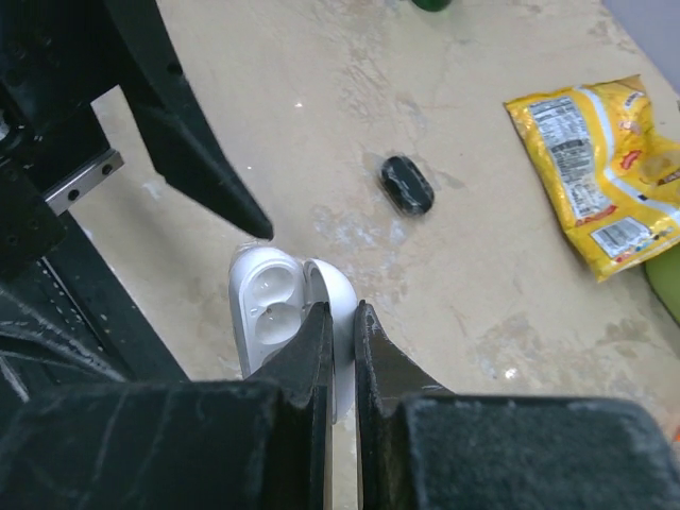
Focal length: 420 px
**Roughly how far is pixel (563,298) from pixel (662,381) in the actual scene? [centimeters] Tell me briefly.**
14.5 centimeters or so.

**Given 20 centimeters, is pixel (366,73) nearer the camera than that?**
no

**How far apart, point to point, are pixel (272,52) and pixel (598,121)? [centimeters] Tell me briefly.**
Around 37.0 centimeters, point to point.

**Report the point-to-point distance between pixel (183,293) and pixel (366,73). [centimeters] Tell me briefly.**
Roughly 30.4 centimeters.

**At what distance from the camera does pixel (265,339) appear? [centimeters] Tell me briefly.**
14.6 centimeters or so.

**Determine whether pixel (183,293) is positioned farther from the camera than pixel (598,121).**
no

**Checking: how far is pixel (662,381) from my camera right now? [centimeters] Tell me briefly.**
Estimated at 45.3 centimeters.

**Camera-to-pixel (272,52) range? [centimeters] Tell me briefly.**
Around 44.4 centimeters.

